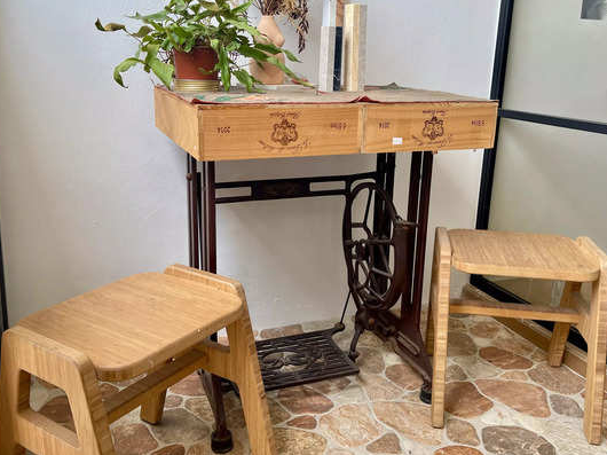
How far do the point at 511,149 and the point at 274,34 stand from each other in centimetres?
123

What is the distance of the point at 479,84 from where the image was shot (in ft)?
8.40

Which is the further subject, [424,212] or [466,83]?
[466,83]

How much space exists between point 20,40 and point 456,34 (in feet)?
5.39

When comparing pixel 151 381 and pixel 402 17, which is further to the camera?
pixel 402 17

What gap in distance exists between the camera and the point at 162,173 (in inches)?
86.5

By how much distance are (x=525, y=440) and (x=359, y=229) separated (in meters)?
1.04

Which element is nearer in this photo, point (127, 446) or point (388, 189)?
point (127, 446)

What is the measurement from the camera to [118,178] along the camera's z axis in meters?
2.14

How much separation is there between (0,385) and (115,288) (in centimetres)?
35

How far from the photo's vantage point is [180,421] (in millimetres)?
1889

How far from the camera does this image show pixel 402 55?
2.40m

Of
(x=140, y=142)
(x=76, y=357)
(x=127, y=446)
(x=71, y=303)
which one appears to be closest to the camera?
(x=76, y=357)

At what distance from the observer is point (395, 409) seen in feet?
6.47

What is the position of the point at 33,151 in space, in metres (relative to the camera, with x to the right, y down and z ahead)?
(-0.89, -0.25, 2.00)

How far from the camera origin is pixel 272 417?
6.28 feet

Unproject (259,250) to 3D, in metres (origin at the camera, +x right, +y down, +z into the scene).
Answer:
(-0.18, 0.09, 2.41)

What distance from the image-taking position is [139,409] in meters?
1.94

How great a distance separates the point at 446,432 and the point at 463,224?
3.65ft

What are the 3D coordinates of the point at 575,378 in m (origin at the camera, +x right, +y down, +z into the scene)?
(0.98, 0.54, 2.18)

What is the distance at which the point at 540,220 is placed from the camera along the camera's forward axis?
2.46 metres

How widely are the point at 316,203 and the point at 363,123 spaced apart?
0.85 meters

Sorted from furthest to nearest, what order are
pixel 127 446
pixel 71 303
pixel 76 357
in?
pixel 127 446 > pixel 71 303 > pixel 76 357
